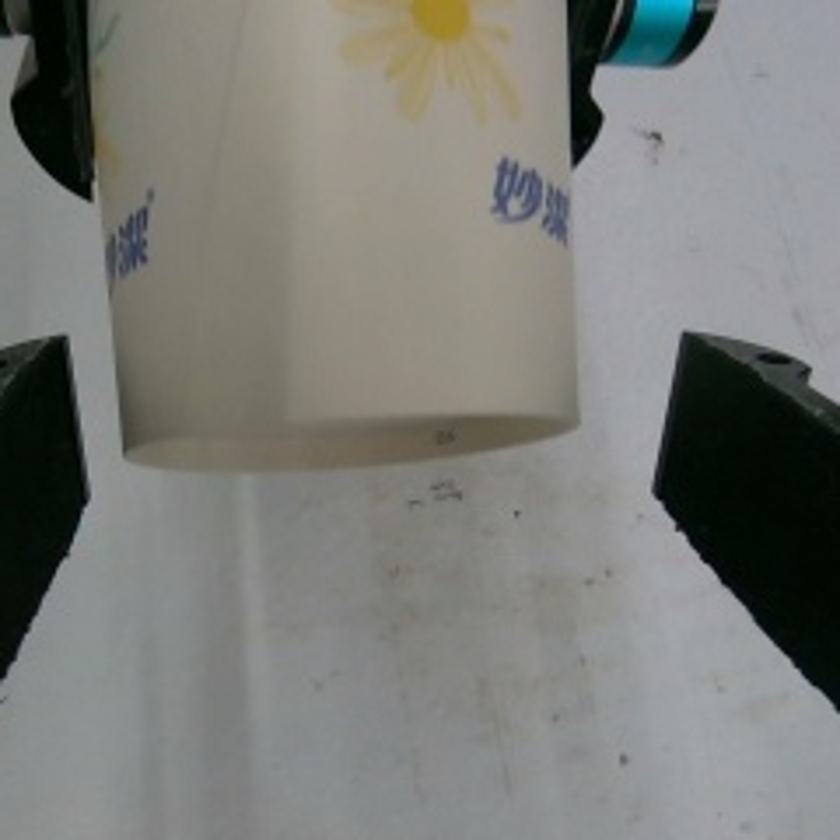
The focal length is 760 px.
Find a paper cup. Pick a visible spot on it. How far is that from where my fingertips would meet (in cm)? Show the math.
Where the fingertips would meet: pixel (371, 463), depth: about 11.2 cm
Paper cup: pixel (341, 246), depth: about 7.3 cm
Forward = object depth - fingertip depth = 7.3 - 11.2 = -3.9 cm
Right of the fingertips: about -0.6 cm
Down from the fingertips: about -2.3 cm
Total distance = sqrt(forward^2 + right^2 + down^2) = sqrt((-3.9)^2 + (-0.6)^2 + (-2.3)^2) = 4.6 cm
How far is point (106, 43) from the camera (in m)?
0.085
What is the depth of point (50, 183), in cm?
20.9
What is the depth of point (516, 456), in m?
0.213
